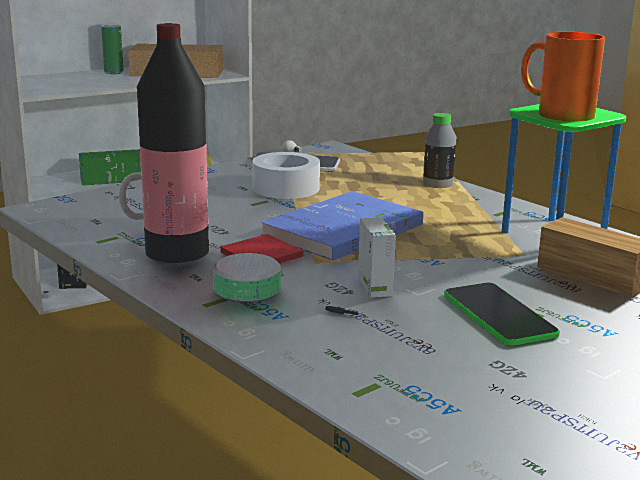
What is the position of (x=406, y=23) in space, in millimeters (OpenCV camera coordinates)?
(385, -963, 4175)

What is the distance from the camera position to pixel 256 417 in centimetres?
203.9

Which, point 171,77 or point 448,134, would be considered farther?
point 448,134

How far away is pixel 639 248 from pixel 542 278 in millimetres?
129

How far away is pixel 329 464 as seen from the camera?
187.9 centimetres

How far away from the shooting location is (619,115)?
1.321 m

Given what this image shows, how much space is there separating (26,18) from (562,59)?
5.636ft

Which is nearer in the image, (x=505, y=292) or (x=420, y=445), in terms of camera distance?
(x=420, y=445)

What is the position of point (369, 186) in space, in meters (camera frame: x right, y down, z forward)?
(0.085, -0.091, 1.605)

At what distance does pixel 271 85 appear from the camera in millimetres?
3920

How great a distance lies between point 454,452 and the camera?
857 mm

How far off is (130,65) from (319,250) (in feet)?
4.776

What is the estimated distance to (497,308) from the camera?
3.712 ft

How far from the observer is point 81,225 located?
1.402 metres

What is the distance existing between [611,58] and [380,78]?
1203mm

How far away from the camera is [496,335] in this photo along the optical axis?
1.071 metres

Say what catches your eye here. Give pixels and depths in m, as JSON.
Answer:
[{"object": "tile", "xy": [264, 247], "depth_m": 1.305}, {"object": "bottle", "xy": [439, 153], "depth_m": 1.581}]

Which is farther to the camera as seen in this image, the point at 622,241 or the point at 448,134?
the point at 448,134
